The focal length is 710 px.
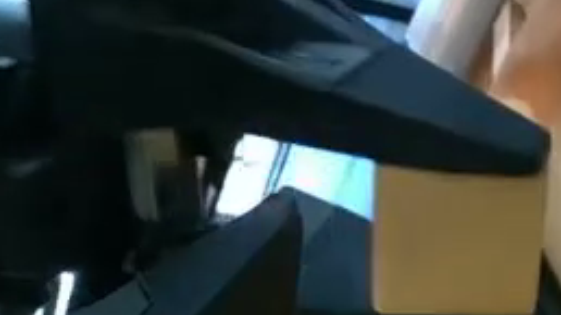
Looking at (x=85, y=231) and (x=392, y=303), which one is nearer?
(x=392, y=303)

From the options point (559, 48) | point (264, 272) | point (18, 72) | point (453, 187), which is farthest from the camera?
point (559, 48)

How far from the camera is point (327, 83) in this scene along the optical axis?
0.13 m

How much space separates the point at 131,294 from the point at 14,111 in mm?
94

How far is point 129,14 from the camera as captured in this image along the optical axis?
136 mm

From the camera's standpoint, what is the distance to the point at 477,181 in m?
0.13

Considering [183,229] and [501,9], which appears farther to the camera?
[501,9]

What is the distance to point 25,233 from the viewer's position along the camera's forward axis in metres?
0.16

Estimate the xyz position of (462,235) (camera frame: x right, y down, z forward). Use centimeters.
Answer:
(3.5, 1.5, 13.3)

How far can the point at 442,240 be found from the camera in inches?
5.30

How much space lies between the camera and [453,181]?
130 millimetres

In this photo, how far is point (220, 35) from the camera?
5.83 inches

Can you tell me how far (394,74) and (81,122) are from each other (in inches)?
2.40

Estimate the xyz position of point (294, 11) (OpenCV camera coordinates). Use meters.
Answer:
(0.003, -0.032, 0.154)

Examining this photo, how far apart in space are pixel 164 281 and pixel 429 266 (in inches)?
2.82

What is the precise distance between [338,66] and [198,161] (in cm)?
5.2

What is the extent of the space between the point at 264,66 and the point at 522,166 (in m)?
0.05

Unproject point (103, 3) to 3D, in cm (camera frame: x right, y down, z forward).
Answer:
(-3.2, -2.9, 13.5)

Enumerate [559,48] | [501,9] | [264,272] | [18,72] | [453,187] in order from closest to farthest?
[264,272] → [453,187] → [18,72] → [559,48] → [501,9]

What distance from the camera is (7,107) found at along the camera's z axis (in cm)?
15.9

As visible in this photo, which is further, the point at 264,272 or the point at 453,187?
the point at 453,187

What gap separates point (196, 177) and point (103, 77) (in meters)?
0.04

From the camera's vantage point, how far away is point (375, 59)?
0.14 metres
